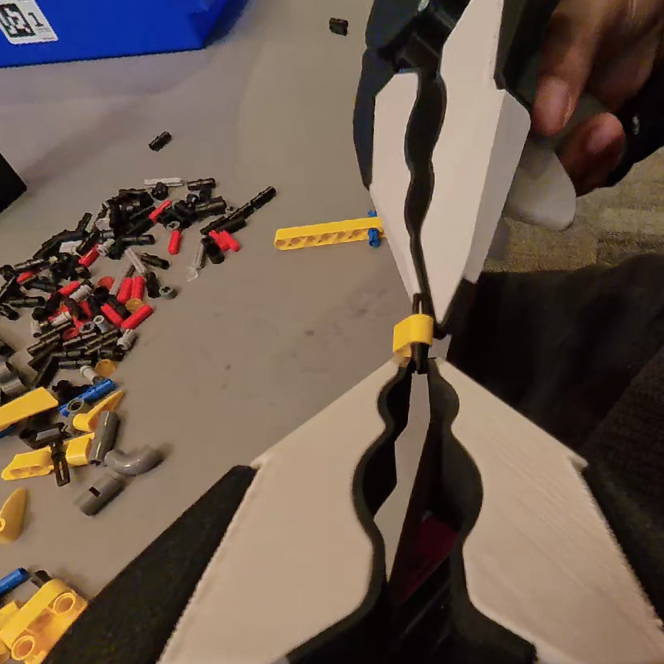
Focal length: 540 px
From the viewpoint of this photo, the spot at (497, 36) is 15.9 cm away.
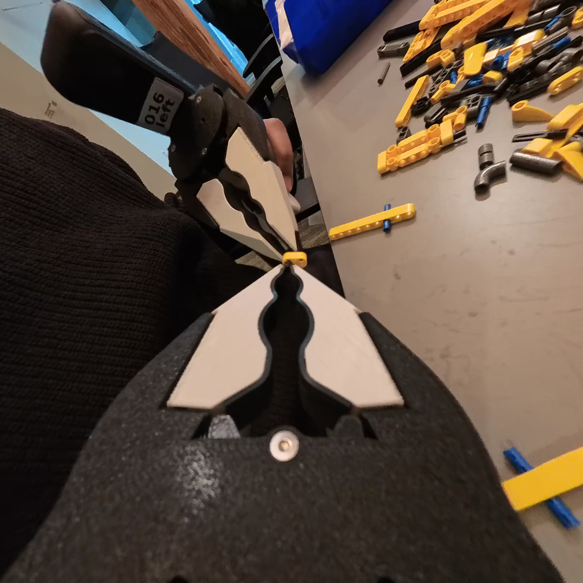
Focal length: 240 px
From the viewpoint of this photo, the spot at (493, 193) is 15.2 cm away.
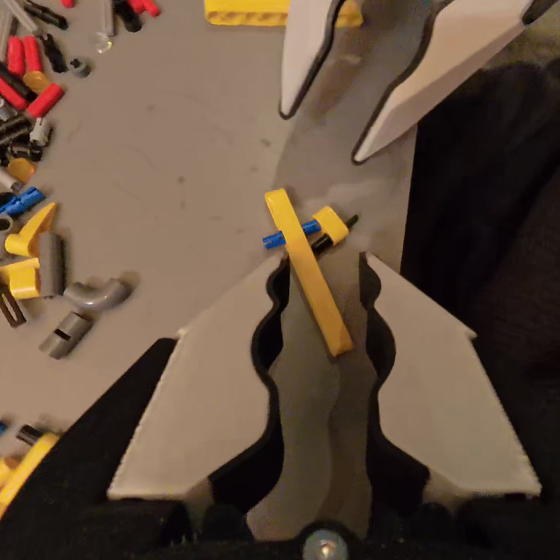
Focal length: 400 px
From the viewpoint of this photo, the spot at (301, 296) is 16.3 cm away.
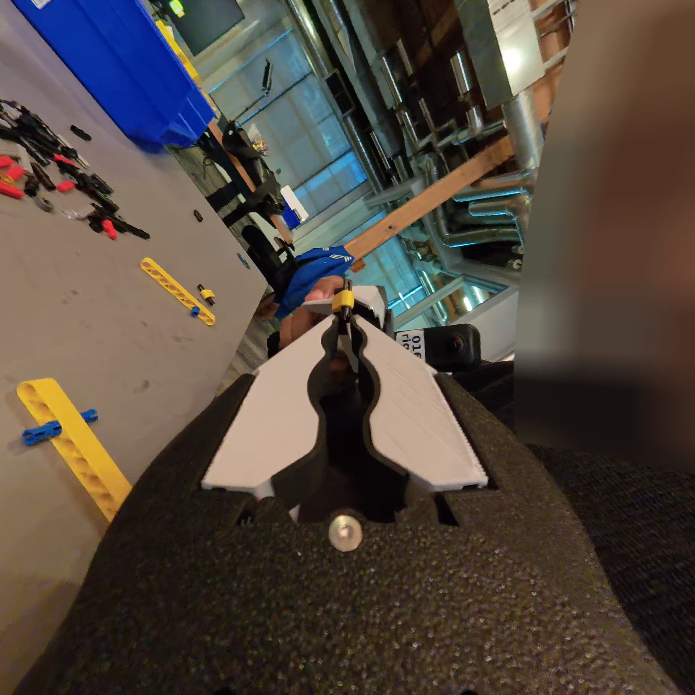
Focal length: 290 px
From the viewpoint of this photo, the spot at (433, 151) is 383.4 cm away.
